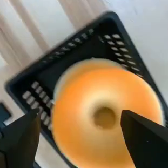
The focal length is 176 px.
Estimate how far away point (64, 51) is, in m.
0.166
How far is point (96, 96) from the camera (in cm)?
11.7
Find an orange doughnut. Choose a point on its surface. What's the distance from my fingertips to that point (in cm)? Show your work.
Where the fingertips would meet: at (82, 116), depth ≈ 10.9 cm
Orange doughnut: at (105, 121), depth ≈ 12.0 cm
Forward = object depth - fingertip depth = 12.0 - 10.9 = 1.1 cm
Right of the fingertips ≈ 1.7 cm
Down from the fingertips ≈ 0.5 cm
Distance = √(forward² + right² + down²) = √(1.1² + 1.7² + 0.5²) = 2.1 cm
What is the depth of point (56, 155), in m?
0.248
